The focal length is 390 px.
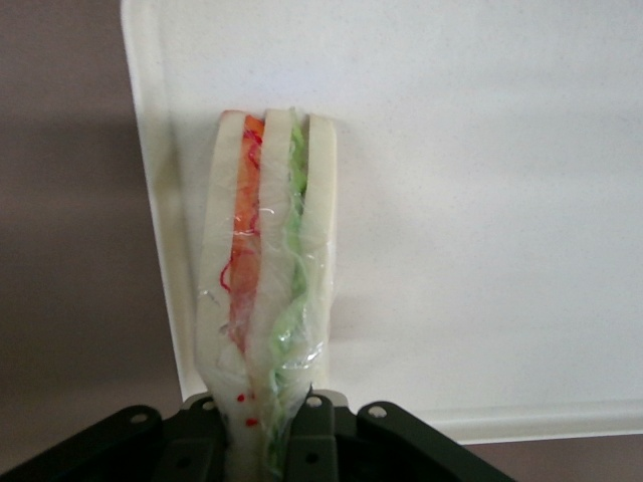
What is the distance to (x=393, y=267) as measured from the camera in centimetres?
21.0

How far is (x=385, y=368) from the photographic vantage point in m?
0.23

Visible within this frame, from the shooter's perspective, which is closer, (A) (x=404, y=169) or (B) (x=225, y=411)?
(B) (x=225, y=411)

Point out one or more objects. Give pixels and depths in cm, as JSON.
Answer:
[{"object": "sandwich", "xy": [266, 272], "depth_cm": 12.2}, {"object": "tray", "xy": [482, 201], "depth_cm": 19.9}]

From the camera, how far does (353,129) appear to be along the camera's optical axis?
0.18 metres

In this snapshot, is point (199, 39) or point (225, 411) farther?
point (199, 39)

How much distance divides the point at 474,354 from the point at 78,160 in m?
0.24

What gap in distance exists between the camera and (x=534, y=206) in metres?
0.20

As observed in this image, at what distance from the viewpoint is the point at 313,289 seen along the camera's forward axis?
12.2cm

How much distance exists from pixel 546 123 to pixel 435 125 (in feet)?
0.18

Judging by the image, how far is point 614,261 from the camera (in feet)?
0.71

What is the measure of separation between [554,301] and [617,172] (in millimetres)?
77

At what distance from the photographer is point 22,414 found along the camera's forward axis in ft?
0.76

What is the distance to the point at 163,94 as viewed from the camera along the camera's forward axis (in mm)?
170

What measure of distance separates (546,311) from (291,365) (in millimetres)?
182

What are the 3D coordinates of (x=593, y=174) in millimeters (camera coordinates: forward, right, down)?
(198, 137, -37)

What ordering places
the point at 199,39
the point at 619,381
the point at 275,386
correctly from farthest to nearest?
the point at 619,381 → the point at 199,39 → the point at 275,386

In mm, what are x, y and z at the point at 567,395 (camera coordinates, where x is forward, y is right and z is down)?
(253, 159, 98)
